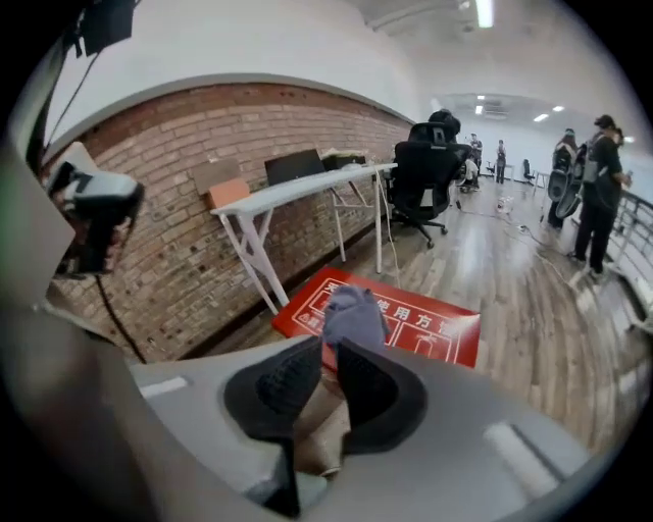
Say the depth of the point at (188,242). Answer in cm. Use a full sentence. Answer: The point at (188,242) is at a depth of 63.8 centimeters.
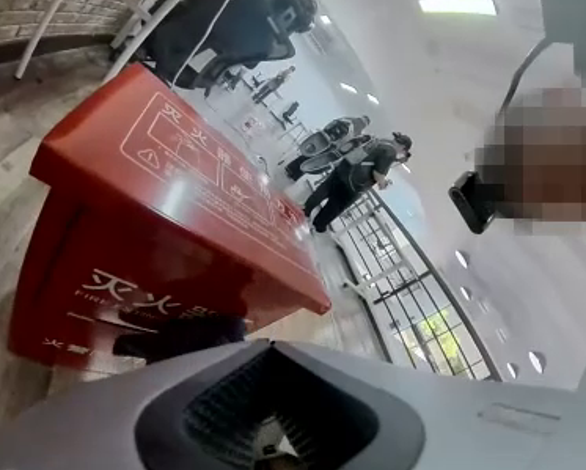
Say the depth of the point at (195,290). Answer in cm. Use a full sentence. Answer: The point at (195,290) is at a depth of 22.5 centimeters.
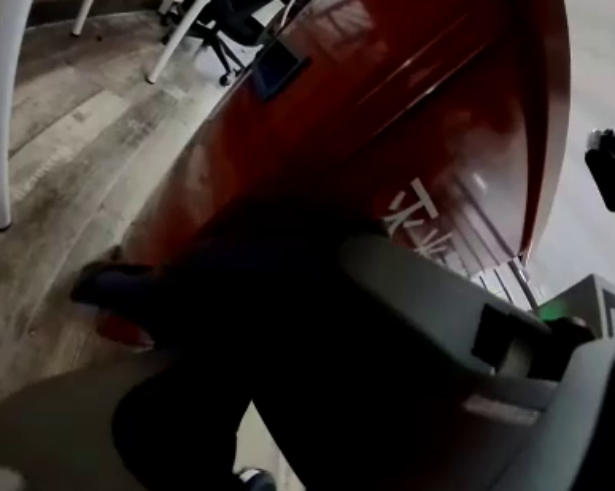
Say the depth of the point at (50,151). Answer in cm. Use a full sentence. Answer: The point at (50,151) is at a depth of 27.9 centimeters.
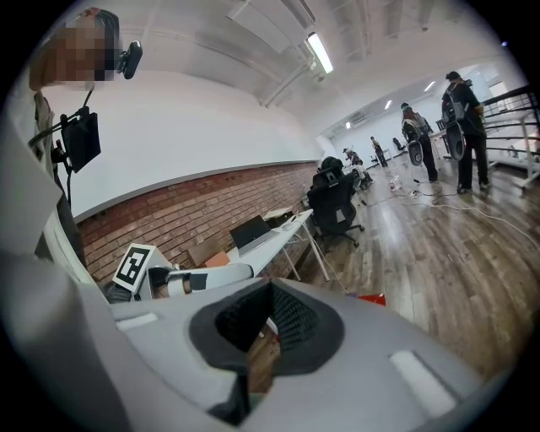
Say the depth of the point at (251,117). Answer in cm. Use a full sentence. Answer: The point at (251,117) is at a depth of 171.8 centimeters.
